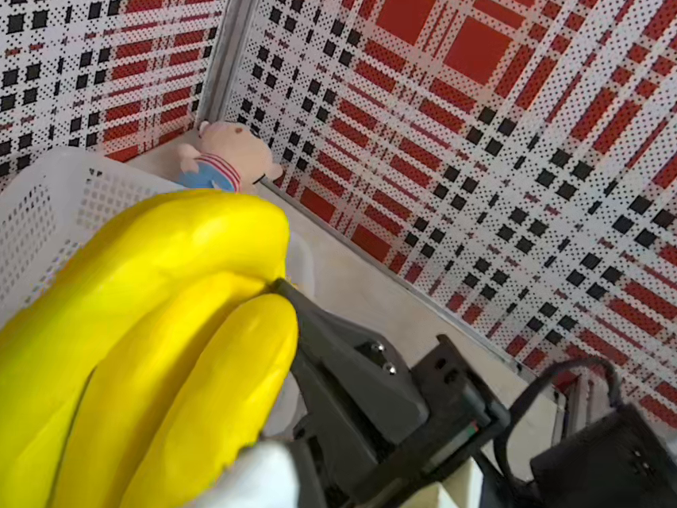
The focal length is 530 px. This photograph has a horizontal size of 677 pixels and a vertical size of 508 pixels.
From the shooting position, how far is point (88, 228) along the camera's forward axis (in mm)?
659

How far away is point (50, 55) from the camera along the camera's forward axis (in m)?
0.587

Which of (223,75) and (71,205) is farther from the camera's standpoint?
(223,75)

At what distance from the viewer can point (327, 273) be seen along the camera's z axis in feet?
2.706

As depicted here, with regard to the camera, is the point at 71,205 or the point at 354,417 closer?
the point at 354,417

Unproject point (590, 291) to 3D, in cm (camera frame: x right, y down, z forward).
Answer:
(35.4, 4.2, 84.2)

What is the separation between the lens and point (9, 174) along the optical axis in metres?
0.657

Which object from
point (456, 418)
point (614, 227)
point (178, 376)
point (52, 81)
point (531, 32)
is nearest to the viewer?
point (178, 376)

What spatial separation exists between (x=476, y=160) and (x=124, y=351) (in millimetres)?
709

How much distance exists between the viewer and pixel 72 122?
27.58 inches

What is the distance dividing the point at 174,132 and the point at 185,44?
0.548ft

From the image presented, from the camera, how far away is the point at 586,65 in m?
0.704

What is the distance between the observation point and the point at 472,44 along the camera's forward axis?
0.745m

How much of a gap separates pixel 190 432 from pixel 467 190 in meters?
0.720

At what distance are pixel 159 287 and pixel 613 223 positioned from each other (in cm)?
74.0

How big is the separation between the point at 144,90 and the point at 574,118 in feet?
2.034

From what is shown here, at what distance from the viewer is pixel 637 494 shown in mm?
278

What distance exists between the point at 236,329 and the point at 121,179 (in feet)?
1.663

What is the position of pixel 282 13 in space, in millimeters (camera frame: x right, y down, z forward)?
(-92, -372, 834)

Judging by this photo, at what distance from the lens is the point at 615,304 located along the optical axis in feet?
2.746

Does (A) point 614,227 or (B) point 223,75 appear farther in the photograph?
(B) point 223,75

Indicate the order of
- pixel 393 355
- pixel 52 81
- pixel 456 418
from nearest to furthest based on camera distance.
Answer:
pixel 456 418, pixel 393 355, pixel 52 81

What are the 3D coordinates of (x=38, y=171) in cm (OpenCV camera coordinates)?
(-35.0, -8.8, 57.6)
